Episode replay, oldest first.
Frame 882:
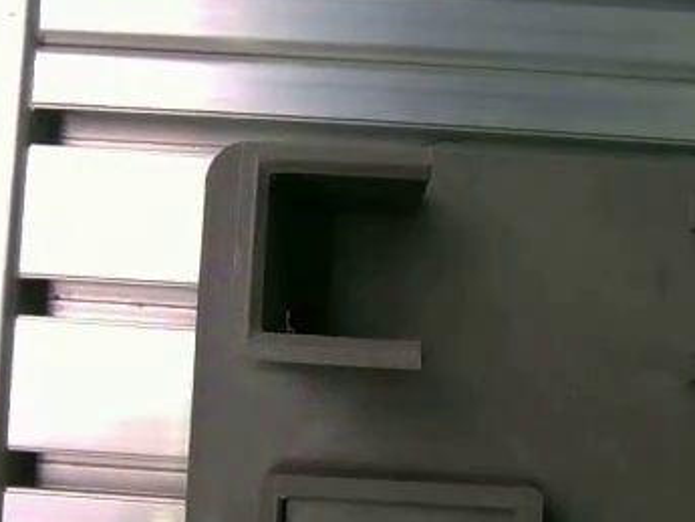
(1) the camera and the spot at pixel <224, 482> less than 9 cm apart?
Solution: No.
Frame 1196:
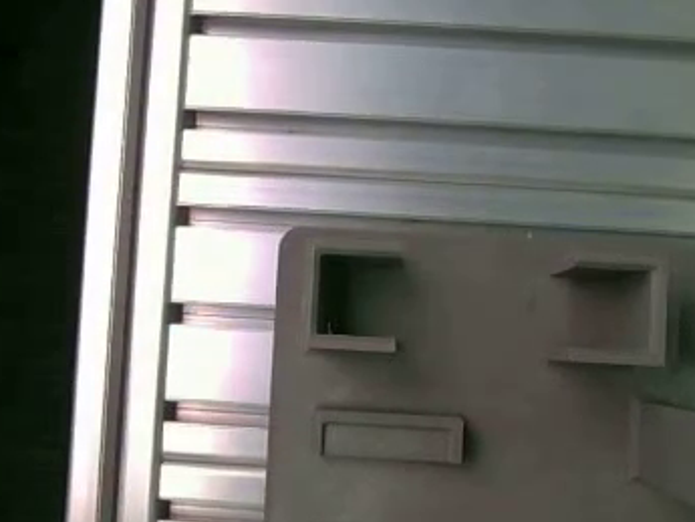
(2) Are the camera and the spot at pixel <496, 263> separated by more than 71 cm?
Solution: No.
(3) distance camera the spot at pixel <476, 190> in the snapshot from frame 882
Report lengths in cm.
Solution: The spot at pixel <476, 190> in the snapshot from frame 882 sits about 17.7 cm away.
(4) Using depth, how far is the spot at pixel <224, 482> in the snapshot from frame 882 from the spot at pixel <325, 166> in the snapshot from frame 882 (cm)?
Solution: 7.5 cm
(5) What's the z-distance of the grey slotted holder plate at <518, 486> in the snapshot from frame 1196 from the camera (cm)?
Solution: Approximately 30.6 cm.
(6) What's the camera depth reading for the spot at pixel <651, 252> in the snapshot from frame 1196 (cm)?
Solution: The camera is 32.0 cm from the spot at pixel <651, 252> in the snapshot from frame 1196.
